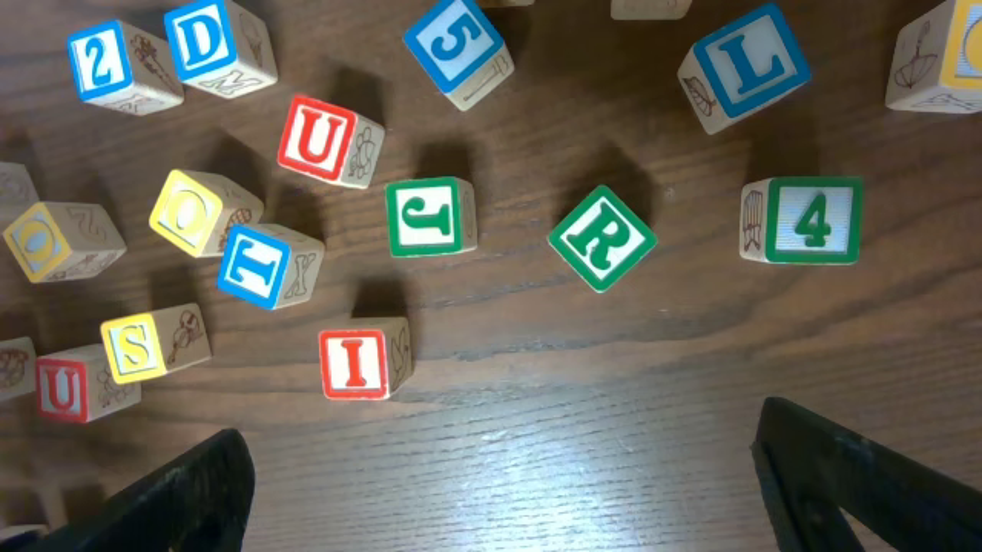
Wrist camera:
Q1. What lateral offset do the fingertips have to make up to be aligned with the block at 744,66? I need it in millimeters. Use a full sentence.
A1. The side offset from the fingertips to the block at 744,66 works out to 89 millimeters right.

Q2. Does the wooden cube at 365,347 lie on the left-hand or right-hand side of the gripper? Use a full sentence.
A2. Relative to the end effector, the wooden cube at 365,347 falls on the left.

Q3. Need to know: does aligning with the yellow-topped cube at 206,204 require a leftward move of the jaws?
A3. yes

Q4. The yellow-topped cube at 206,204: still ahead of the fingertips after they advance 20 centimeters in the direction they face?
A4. no

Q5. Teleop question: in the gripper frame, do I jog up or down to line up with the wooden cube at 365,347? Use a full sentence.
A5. In the tool frame, pointing straight at the wooden cube at 365,347 requires the gripper to move down.

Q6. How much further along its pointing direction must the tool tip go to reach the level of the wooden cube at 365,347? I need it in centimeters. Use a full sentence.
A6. The along-axis distance from the fingertips to the wooden cube at 365,347 works out to 10.3 centimeters.

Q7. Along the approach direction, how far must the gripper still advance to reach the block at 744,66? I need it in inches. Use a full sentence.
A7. Counting only the direction the gripper points, the block at 744,66 is ahead of the jaw tips by 4.5 inches.

